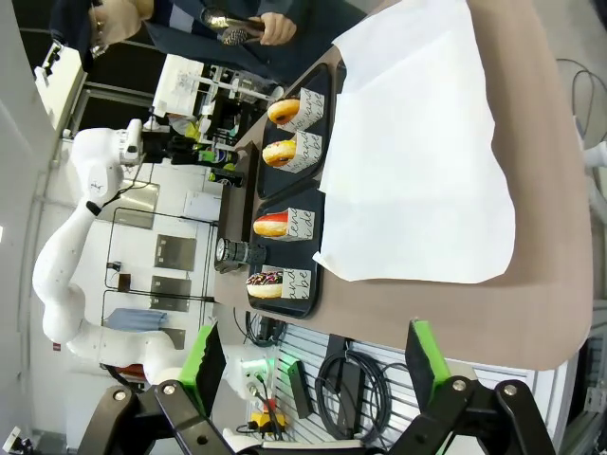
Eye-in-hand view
What is the range offset of the point at [255, 287] behind the point at [583, 240]? In cm, please. 40.2 centimeters
Depth to the point at [470, 306], please. In cm, please. 33.6 centimeters
Could you tell me how far apart the point at [583, 240] and the point at [359, 103] really are? In cm, please. 38.2 centimeters
